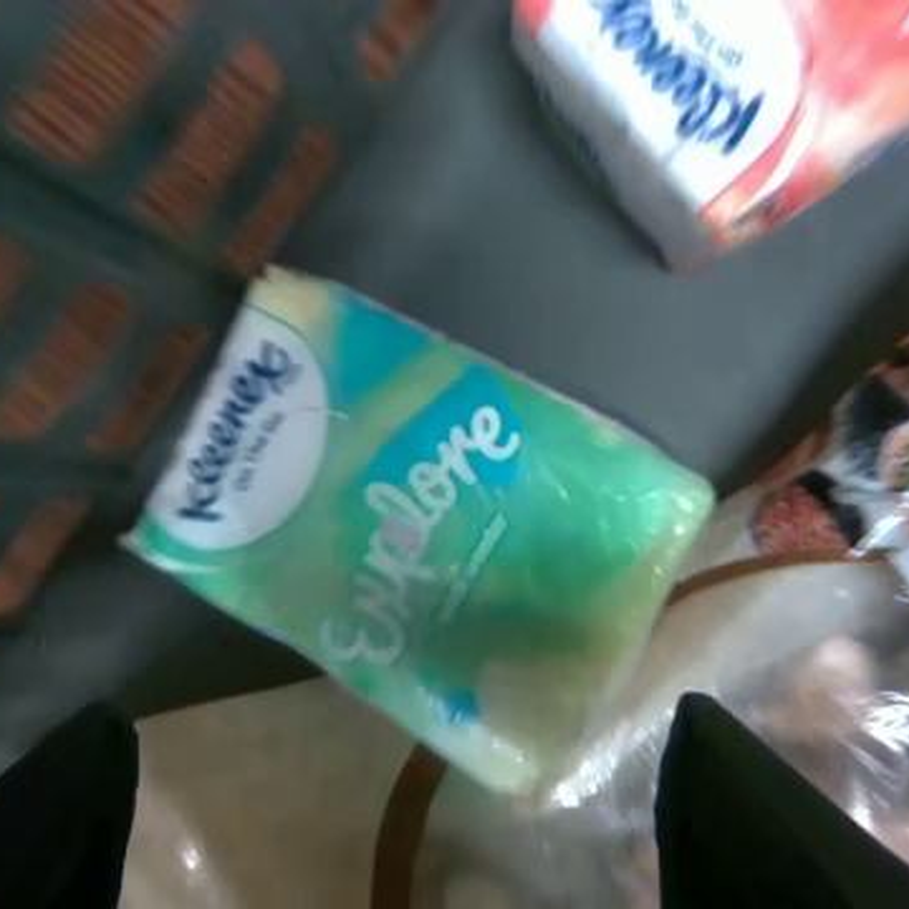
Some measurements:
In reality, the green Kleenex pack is 5cm wide.
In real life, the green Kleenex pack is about 8cm long.
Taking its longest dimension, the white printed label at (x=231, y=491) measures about 4cm.
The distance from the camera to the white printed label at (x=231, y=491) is 13cm.
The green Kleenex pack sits 12cm from the camera.
